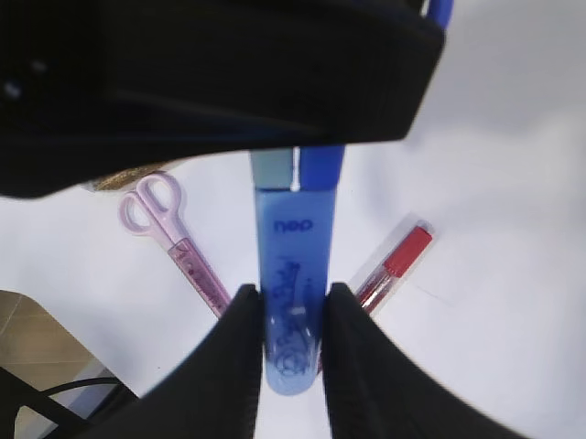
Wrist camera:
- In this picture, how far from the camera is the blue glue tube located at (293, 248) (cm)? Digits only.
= 10.2
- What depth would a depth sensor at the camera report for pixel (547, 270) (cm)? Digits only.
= 26.3
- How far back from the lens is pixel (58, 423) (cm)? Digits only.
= 52.6
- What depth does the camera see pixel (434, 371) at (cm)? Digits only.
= 28.8
